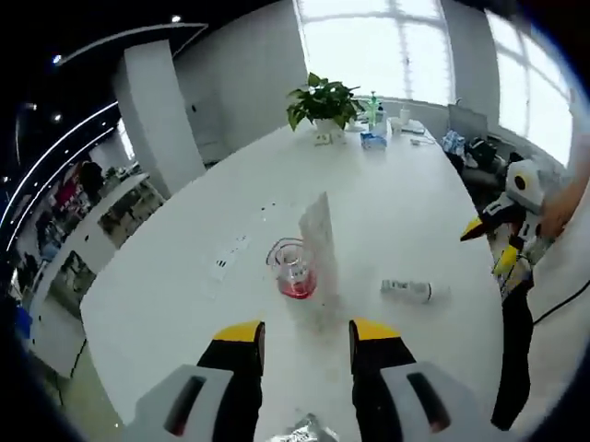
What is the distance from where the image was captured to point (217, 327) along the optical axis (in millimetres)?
291

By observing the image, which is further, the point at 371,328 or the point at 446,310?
the point at 446,310

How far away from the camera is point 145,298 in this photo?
0.347 meters

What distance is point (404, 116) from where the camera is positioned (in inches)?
46.21

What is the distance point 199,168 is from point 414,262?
2.795m

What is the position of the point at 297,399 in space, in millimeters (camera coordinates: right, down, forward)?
(-9, 226, 194)

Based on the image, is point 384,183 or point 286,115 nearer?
point 384,183

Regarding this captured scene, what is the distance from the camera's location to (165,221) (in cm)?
60.1

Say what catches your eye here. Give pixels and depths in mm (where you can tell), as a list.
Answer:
- slim clear bottle [406, 290]
- tall white tube [319, 236]: 204 mm
- white table [184, 275]: 391 mm
- red-capped clear bottle [295, 269]

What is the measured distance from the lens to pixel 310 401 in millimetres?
191

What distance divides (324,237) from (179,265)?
0.404 metres

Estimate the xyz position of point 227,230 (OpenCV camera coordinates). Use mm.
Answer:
(-203, -8, 490)

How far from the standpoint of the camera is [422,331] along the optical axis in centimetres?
23.3

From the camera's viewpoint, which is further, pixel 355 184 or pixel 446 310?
pixel 355 184

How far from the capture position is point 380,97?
5.426 ft

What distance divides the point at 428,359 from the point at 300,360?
0.191m

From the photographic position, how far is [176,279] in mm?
386

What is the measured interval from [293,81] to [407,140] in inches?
69.94
